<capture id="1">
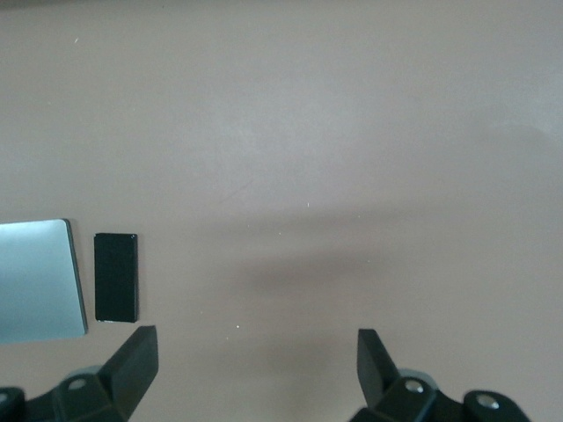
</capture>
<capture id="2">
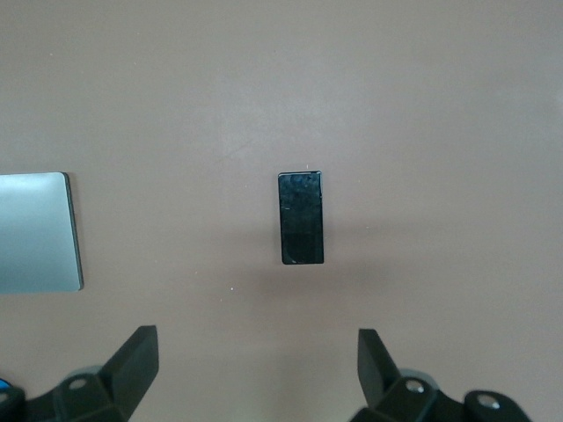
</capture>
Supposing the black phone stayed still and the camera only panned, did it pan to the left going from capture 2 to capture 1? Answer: No.
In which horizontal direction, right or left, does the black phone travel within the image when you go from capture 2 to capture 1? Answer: Left.
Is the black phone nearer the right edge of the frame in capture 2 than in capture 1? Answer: Yes.
